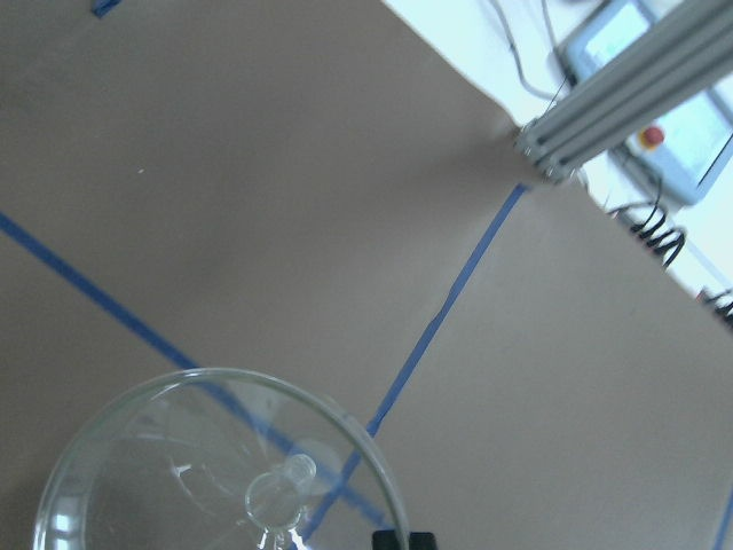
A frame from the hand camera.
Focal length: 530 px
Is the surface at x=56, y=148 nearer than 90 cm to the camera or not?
Yep.
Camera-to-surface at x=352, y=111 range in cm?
52.7 cm.
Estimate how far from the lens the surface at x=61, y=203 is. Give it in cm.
39.8 cm.
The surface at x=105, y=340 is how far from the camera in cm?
38.8 cm.
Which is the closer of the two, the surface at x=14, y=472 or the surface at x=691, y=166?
The surface at x=14, y=472.
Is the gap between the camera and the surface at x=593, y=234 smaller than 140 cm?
Yep.
